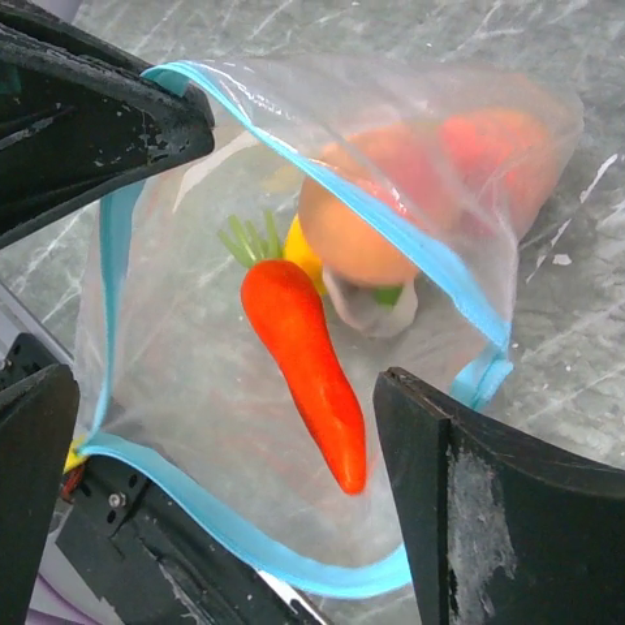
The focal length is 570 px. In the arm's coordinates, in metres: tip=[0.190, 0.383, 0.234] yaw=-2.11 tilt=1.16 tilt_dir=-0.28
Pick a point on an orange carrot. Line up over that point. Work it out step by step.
Orange carrot: at (283, 305)
Where the gripper would land: (429, 412)
Error right in the picture ~ -0.045 m
Error up in the picture ~ 0.050 m
Picture right, in the arm's axes = (cos(yaw), sin(yaw)) = (cos(-2.11), sin(-2.11)) = (-0.513, -0.858)
Picture up, in the arm's axes = (-sin(yaw), cos(yaw)) = (0.858, -0.513)
Move = error right * picture right + error up * picture up = -0.045 * (-0.513, -0.858) + 0.050 * (0.858, -0.513) = (0.066, 0.013) m
New position = tip + move = (0.190, 0.383) + (0.066, 0.013) = (0.256, 0.396) m
Length of the move = sqrt(0.066**2 + 0.013**2) = 0.067 m
Lined up already (within 0.02 m)? 0.067 >= 0.02, so no
